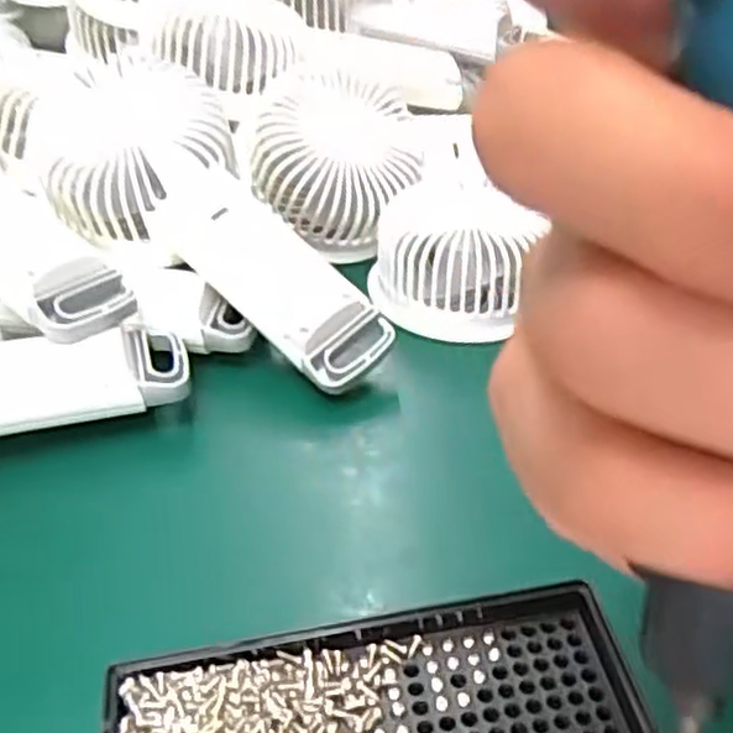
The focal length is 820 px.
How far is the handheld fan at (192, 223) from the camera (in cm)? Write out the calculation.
Edge pixels: (45, 97), (394, 330)
True size ≈ 17.2 cm
Size in the image = √((394 - 45)² + (330 - 97)²) = 420 px
Depth = focal length · true size / size in the image = 820 · 17.2 / 420 = 33.6 cm
